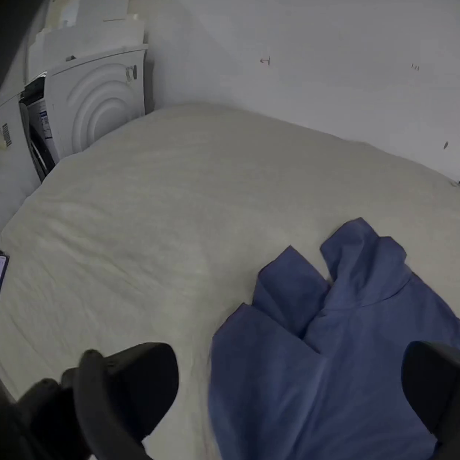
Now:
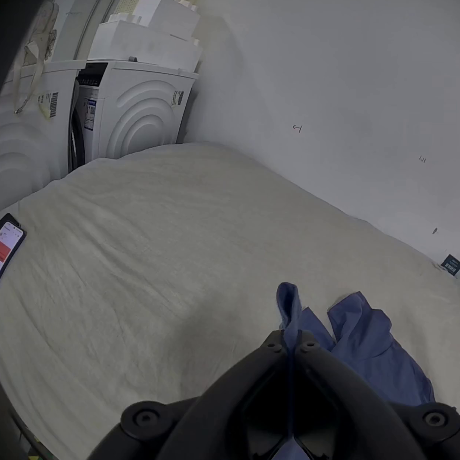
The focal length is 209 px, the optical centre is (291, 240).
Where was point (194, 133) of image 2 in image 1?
[160, 98]
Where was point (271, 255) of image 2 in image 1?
[244, 195]
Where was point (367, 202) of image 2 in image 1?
[362, 122]
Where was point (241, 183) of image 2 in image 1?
[210, 130]
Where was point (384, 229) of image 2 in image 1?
[389, 150]
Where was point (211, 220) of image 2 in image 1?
[174, 175]
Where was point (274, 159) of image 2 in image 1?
[250, 99]
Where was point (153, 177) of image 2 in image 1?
[115, 154]
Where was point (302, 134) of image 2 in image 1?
[272, 65]
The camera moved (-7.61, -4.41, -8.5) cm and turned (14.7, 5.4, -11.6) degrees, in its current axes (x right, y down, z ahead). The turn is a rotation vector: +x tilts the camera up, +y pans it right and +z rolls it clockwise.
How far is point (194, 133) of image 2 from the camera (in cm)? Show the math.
Match in image 1: (160, 98)
Lens distortion: too large to triangulate
Estimated depth ≈ 104.4 cm
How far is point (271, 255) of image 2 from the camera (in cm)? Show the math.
Match in image 1: (244, 195)
Lens distortion: small
Corrected for the turn = (244, 195) rotated by (-14.7, -5.4, 11.6) degrees = (229, 238)
Parallax in x = 229 - 271 = -42 px
Pixels from centre = 229 - 291 = -62 px
Depth = (focal length * move right - pixels from centre * move ahead) / parallax = (209 * (-7.61) - (-62) * (-8.5)) / (-42) = (-1590.49 - 527) / (-42) = -2117.49 / (-42) = 50.4 cm
